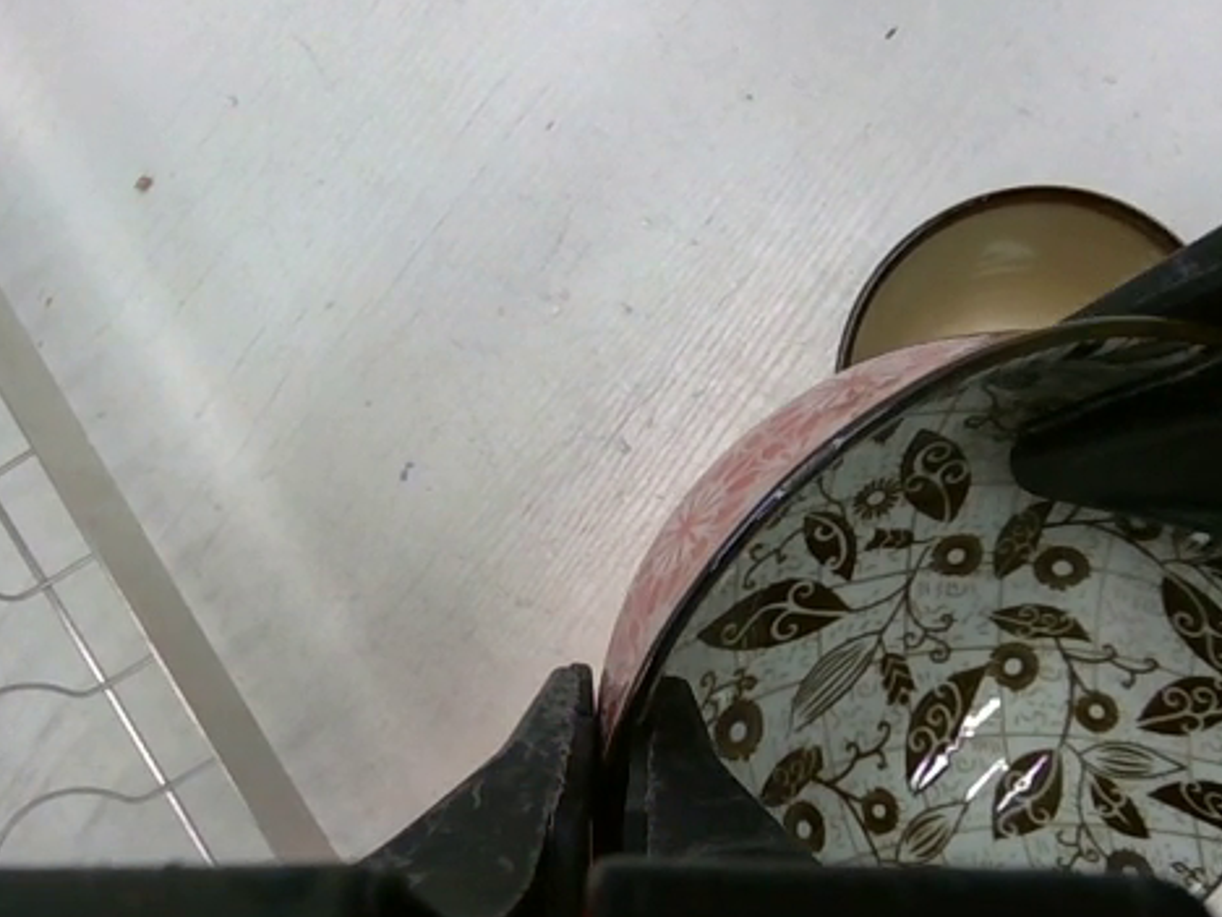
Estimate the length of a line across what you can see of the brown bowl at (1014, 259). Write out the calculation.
Actual size: about 8.6 cm
Edges: (861, 293), (1165, 228)
Size in pixels = sqrt((1165 - 861)^2 + (293 - 228)^2) = 311 px
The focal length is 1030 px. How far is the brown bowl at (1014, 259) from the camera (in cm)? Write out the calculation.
Distance from the camera = focal length * actual size / size in pixels = 1030 * 8.6 / 311 = 28.5 cm
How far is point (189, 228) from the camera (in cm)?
36.5
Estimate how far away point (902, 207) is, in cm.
34.5
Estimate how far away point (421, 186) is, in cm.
35.8
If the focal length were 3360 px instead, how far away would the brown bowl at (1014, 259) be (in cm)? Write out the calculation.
Distance from the camera = focal length * actual size / size in pixels = 3360 * 8.6 / 311 = 92.9 cm
